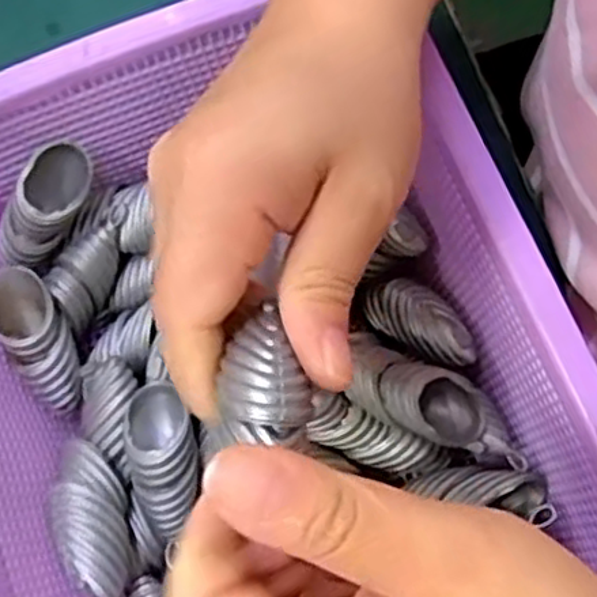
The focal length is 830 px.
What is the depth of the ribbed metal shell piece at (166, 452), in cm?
31.9
